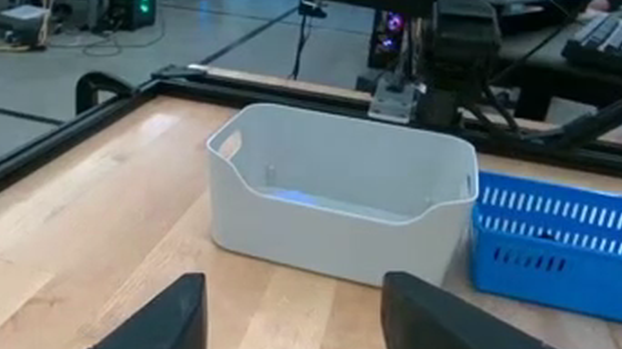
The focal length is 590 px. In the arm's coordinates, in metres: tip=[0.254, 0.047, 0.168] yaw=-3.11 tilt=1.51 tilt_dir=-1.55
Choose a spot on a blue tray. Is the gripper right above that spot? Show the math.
Blue tray: pixel (590, 253)
Going straight down, the gripper lands: below the image
Error right in the image ≈ 0.233 m
Error up in the image ≈ 0.243 m
Image right, in the arm's axes = (cos(yaw), sin(yaw)) = (cos(-3.11), sin(-3.11)) = (-1.000, -0.032)
Image up, in the arm's axes = (-sin(yaw), cos(yaw)) = (0.032, -1.000)
Move = error right × image right + error up × image up = 0.233 × (-1.000, -0.032) + 0.243 × (0.032, -1.000) = (-0.225, -0.250) m
New position = tip + move = (0.254, 0.047) + (-0.225, -0.250) = (0.029, -0.203) m
Distance to move = √((-0.225)² + (-0.250)²) = 0.336 m
Lined up (within 0.02 m)? 0.336 ≥ 0.02, so no
